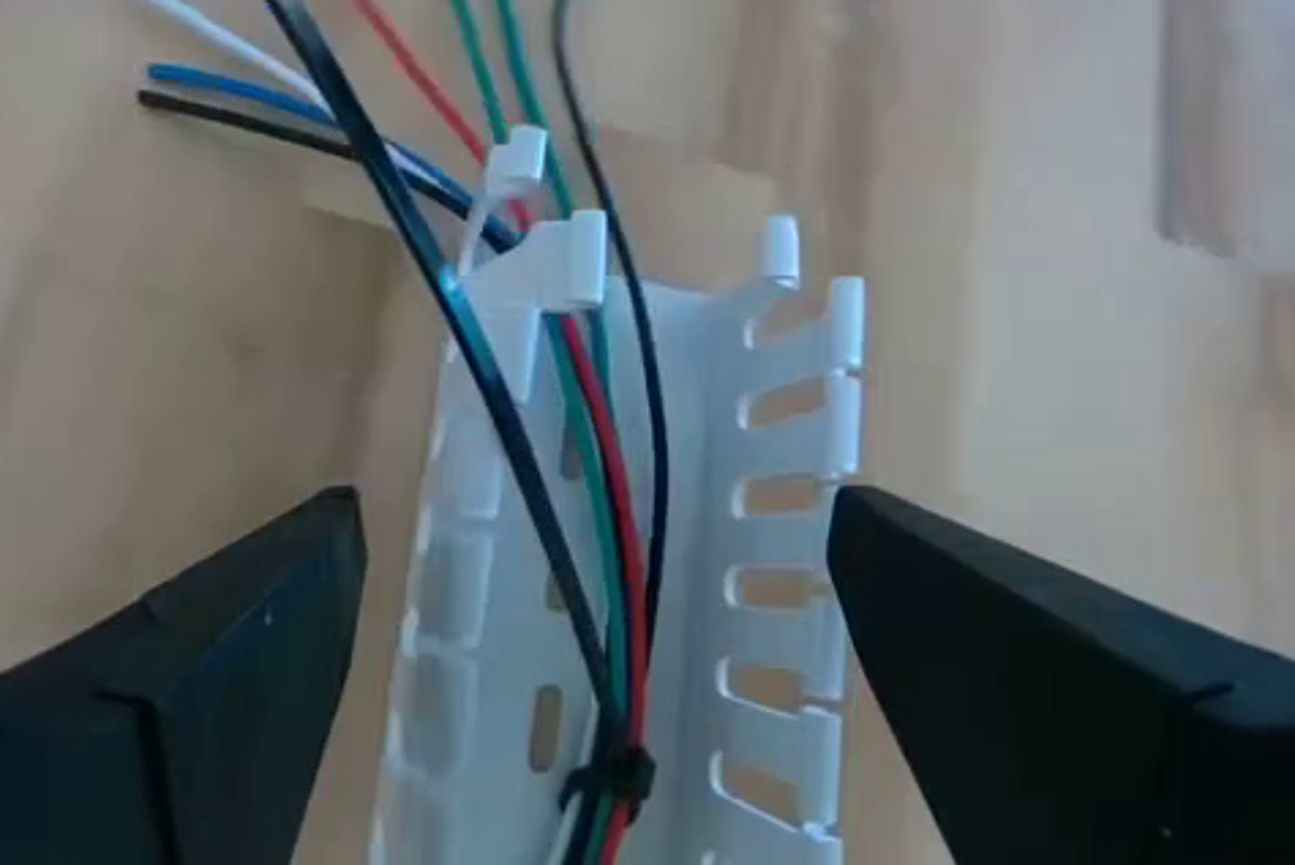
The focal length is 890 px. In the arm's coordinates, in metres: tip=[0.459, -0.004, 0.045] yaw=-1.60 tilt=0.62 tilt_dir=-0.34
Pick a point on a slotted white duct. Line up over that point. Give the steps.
Slotted white duct: at (592, 563)
Going straight down, the gripper lands at: (570, 545)
Offset right in the image: about 0.005 m
Offset up in the image: about -0.003 m
Image right, in the arm's axes = (cos(yaw), sin(yaw)) = (cos(-1.60), sin(-1.60)) = (-0.029, -1.000)
Image up, in the arm's axes = (-sin(yaw), cos(yaw)) = (1.000, -0.029)
Move = offset right * image right + offset up * image up = 0.005 * (-0.029, -1.000) + (-0.003) * (1.000, -0.029) = (-0.003, -0.005) m
Goal = tip + move = (0.459, -0.004) + (-0.003, -0.005) = (0.456, -0.009) m
Length of the move = sqrt((-0.003)^2 + (-0.005)^2) = 0.006 m
Lined up to begin with (within 0.02 m)? 0.006 < 0.02, so yes
